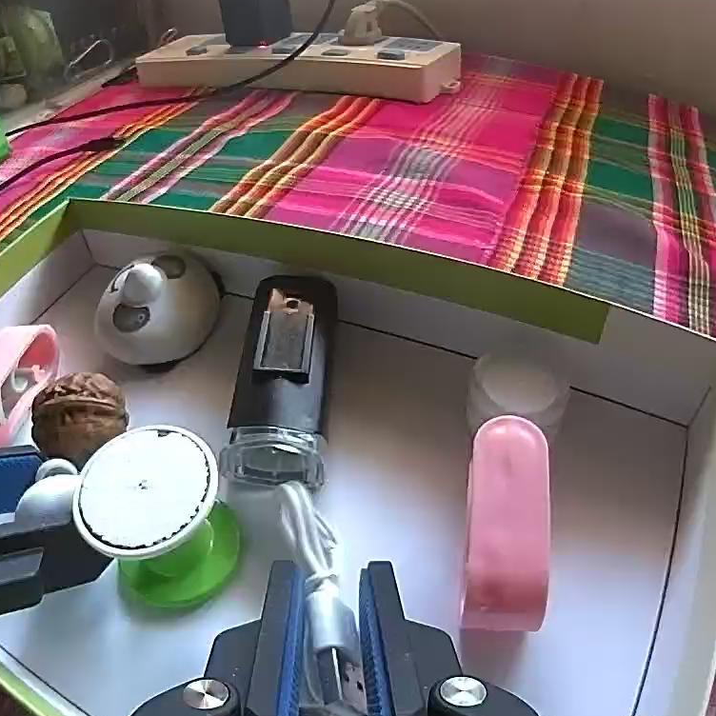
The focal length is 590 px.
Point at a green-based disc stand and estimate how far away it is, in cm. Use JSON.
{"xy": [149, 504], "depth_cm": 11.9}
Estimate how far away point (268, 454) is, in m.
0.143
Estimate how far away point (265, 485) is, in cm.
14.9
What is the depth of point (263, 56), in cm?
35.4
